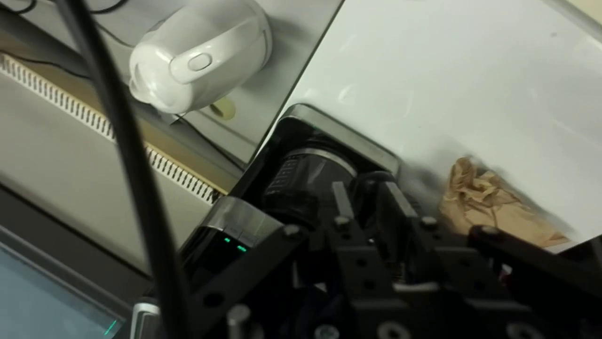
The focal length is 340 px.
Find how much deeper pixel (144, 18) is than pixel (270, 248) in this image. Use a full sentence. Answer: Along the optical axis, pixel (144, 18) is offset behind pixel (270, 248) by 54.4 centimetres.
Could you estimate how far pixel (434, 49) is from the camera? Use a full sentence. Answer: From where the picture was taken, pixel (434, 49) is about 35.4 centimetres away.
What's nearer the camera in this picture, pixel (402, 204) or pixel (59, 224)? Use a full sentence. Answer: Of pixel (402, 204) and pixel (59, 224), the lower depth value goes to pixel (402, 204).
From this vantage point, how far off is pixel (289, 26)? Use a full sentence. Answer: The range from the camera to pixel (289, 26) is 61.1 centimetres.
